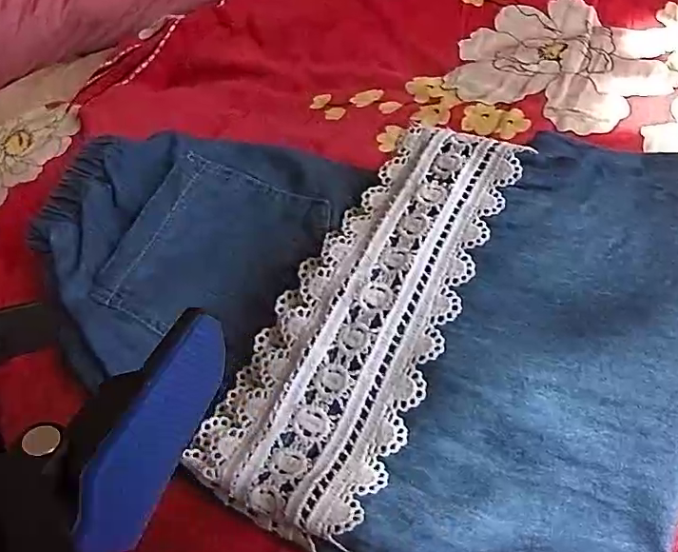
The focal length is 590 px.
sensor-to-spot at (260,54) distance: 46.4 cm
depth difference (the spot at (616,17) farther than the spot at (610,272)): 16.7 cm
the spot at (632,419) depth from viewpoint: 19.6 cm
depth at the spot at (664,454): 18.5 cm
camera range to the spot at (313,464): 21.6 cm
